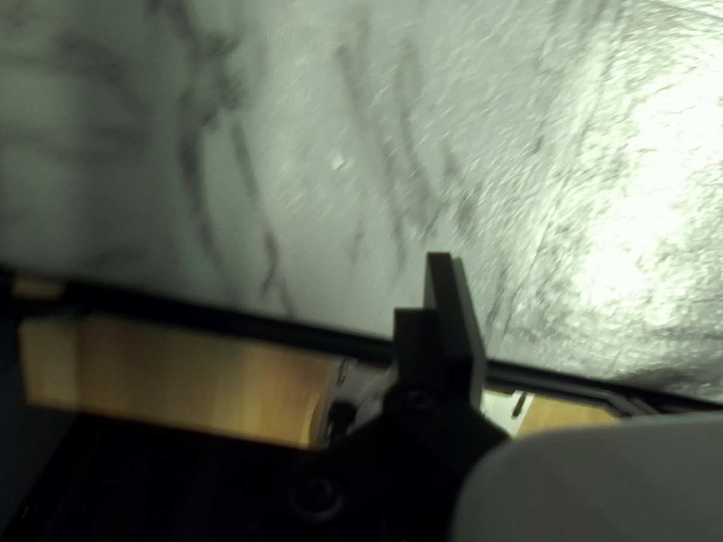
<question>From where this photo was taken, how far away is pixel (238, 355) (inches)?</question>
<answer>The range from the camera to pixel (238, 355) is 23.3in.</answer>
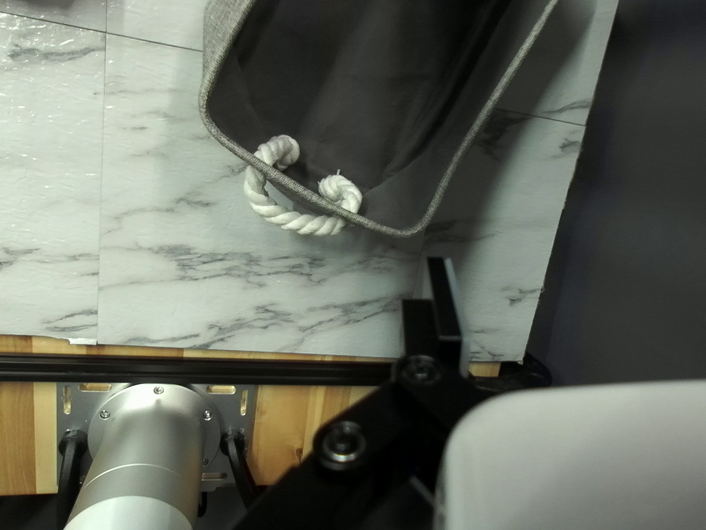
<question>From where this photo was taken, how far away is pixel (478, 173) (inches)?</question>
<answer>The range from the camera to pixel (478, 173) is 20.8in.</answer>
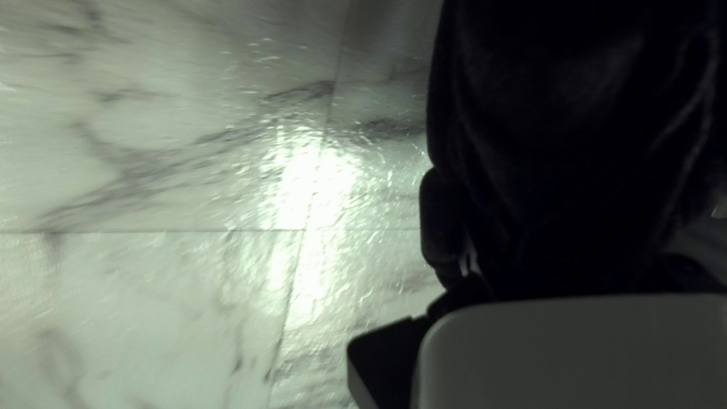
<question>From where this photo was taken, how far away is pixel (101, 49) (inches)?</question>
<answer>The range from the camera to pixel (101, 49) is 6.7in.</answer>
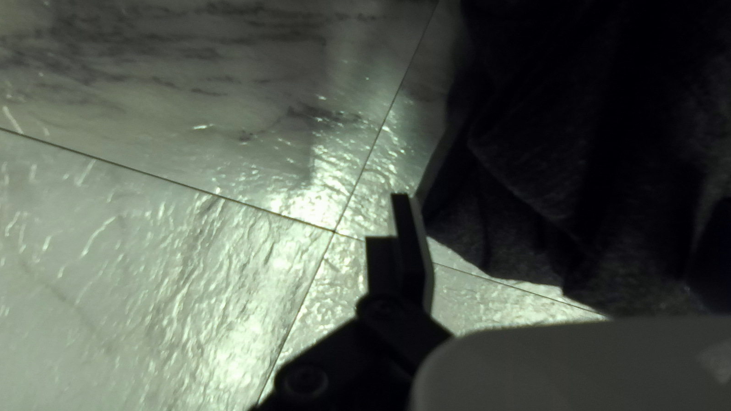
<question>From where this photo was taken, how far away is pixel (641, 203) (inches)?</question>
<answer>The range from the camera to pixel (641, 203) is 5.6in.</answer>
